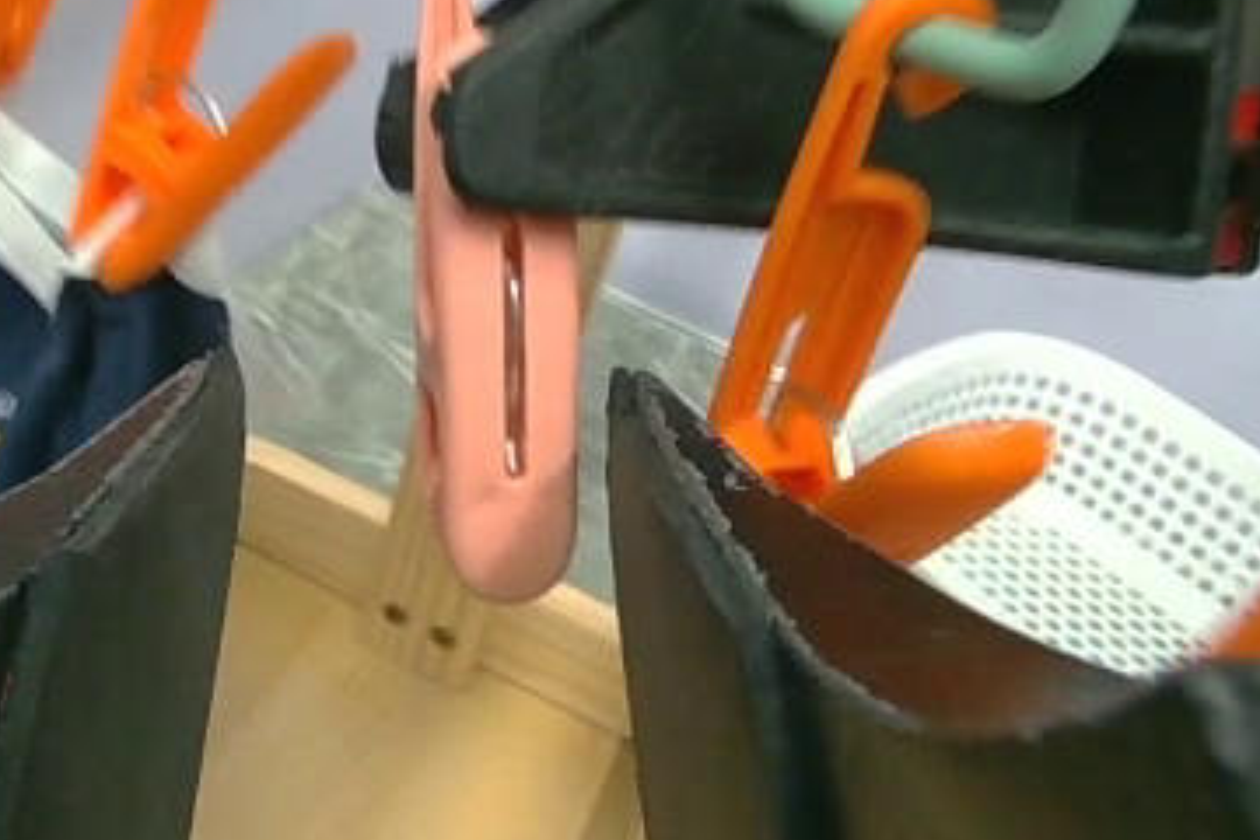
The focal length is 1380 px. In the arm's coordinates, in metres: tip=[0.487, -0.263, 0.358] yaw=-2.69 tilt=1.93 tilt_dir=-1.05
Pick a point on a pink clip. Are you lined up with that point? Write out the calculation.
Pink clip: pixel (495, 278)
Where the gripper would land if it went straight down: (423, 395)
Offset right in the image ≈ 0.004 m
Offset up in the image ≈ -0.002 m
Image right, in the arm's axes = (cos(yaw), sin(yaw)) = (cos(-2.69), sin(-2.69)) = (-0.900, -0.436)
Image up, in the arm's axes = (-sin(yaw), cos(yaw)) = (0.436, -0.900)
Move = offset right × image right + offset up × image up = 0.004 × (-0.900, -0.436) + (-0.002) × (0.436, -0.900) = (-0.004, 0.000) m
Target = tip + move = (0.487, -0.263) + (-0.004, 0.000) = (0.483, -0.263) m
Distance to move = √((-0.004)² + 0.000²) = 0.004 m
Lined up (within 0.02 m)? 0.004 < 0.02, so yes
